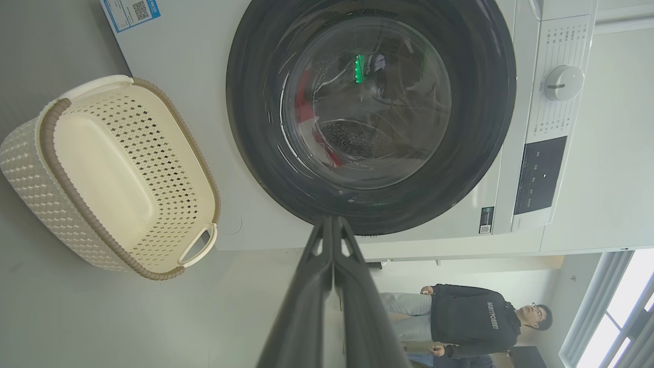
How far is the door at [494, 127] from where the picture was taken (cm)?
38.3cm
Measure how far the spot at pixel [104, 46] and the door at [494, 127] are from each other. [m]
0.681m
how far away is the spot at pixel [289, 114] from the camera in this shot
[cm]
46.2cm
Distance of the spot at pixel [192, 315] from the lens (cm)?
59.3cm
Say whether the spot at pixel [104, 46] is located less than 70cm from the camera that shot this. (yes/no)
Yes
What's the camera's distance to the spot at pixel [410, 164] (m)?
0.466m
